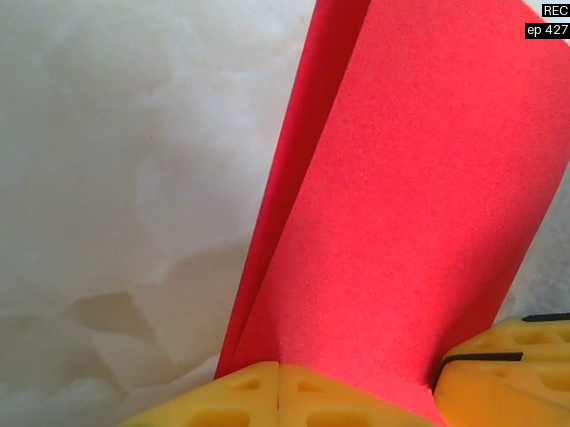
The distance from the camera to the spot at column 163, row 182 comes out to 7 centimeters.
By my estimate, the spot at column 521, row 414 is 10 centimeters from the camera.
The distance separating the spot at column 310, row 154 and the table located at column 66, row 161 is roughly 4 centimeters.
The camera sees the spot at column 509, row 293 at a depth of 14 centimeters.
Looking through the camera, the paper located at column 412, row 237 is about 10 centimeters away.
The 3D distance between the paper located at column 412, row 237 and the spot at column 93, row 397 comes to 8 centimeters.
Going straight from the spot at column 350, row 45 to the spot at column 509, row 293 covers 10 centimeters.
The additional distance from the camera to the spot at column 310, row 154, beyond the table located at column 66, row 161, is 2 centimeters.
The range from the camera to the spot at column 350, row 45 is 8 centimeters.
